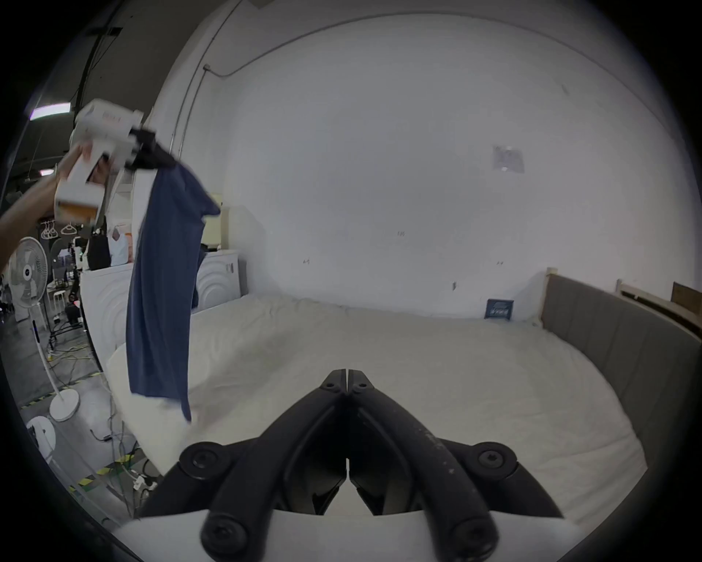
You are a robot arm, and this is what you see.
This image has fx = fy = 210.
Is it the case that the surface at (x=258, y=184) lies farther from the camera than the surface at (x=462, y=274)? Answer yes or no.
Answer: yes
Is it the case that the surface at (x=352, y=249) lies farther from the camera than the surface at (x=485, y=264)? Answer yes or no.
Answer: yes
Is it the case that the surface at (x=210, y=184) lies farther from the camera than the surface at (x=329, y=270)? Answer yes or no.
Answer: yes
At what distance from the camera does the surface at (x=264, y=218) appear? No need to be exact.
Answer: roughly 1.5 m
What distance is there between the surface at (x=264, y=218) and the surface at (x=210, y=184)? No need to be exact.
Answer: roughly 1.0 m
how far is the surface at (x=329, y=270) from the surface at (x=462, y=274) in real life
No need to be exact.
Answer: roughly 0.8 m
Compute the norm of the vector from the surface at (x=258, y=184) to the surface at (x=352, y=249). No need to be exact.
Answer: roughly 1.0 m
